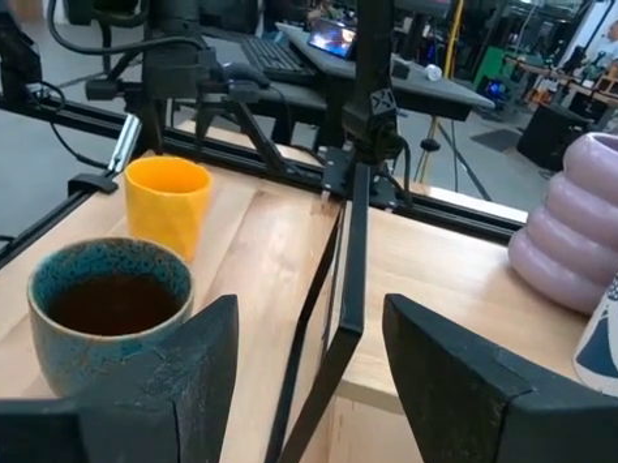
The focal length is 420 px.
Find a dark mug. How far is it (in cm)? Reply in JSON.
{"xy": [110, 287], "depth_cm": 31.3}
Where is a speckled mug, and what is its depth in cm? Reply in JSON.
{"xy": [77, 356], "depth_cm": 23.4}
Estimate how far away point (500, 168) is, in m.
3.878
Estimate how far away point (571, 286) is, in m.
0.278
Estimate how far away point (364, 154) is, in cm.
68.0
